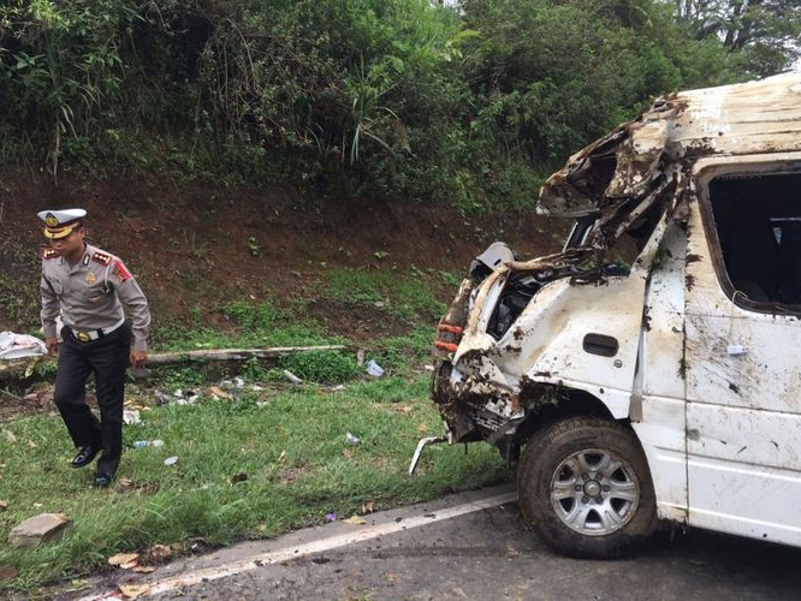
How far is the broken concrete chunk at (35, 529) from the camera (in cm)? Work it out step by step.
Edge pixels: (8, 539), (70, 519)
Physical size ≈ 32.4 cm
Size in the image = √((70 − 8)² + (539 − 519)²) = 65 px
Focal length ≈ 710 px
Depth = focal length × physical size / size in the image = 710 × 32.4 / 65 = 353.9 cm
